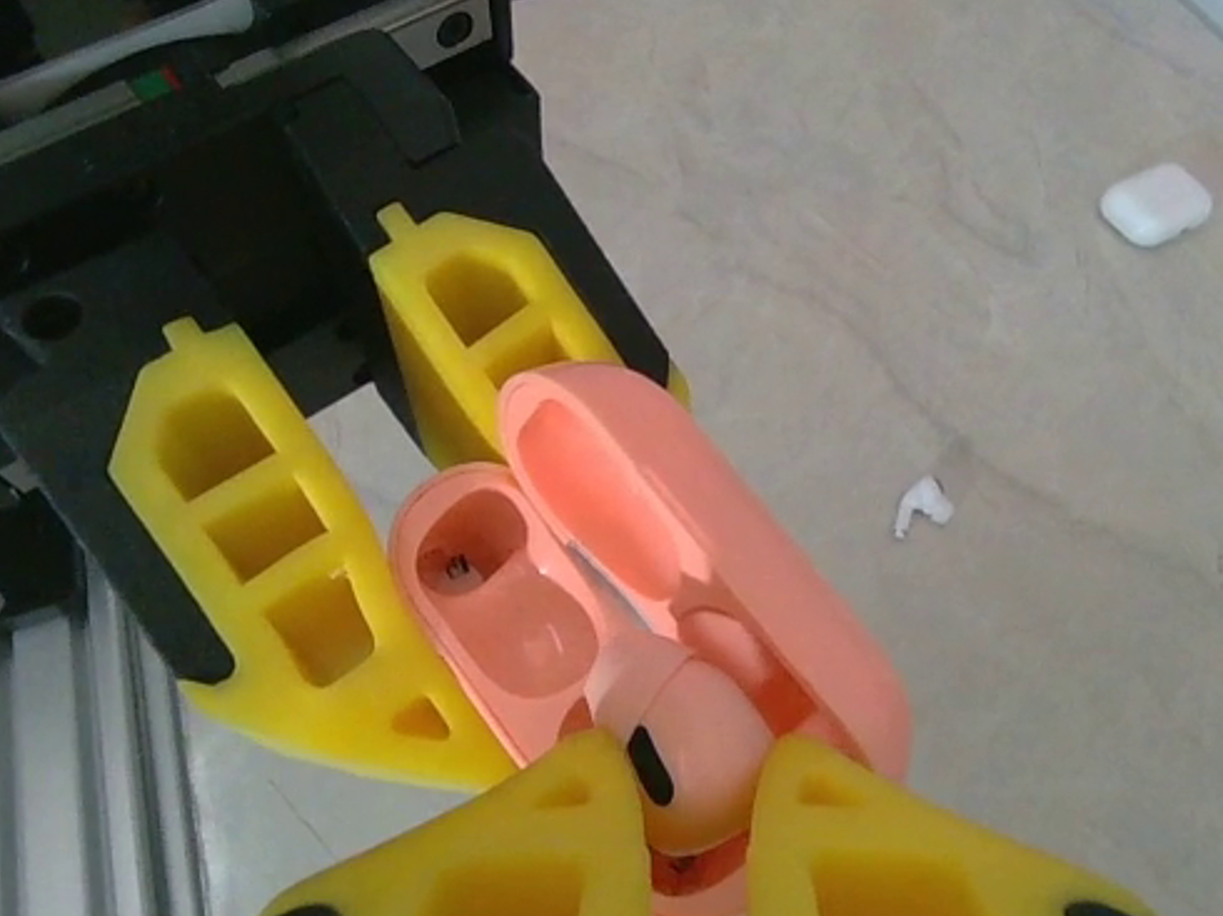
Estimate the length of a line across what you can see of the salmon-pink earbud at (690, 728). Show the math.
Real span ≈ 1.3 cm
Edges: (629, 756), (750, 702)
Span in the image = √((750 - 629)² + (756 - 702)²) = 133 px
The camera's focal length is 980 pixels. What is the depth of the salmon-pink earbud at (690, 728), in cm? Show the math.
Depth = focal length × real span / span in the image = 980 × 1.3 / 133 = 9.6 cm
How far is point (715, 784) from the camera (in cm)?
8.6
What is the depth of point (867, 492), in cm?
46.1
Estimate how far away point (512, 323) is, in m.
0.12
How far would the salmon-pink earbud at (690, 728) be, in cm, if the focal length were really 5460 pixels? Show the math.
Depth = focal length × real span / span in the image = 5460 × 1.3 / 133 = 53.4 cm
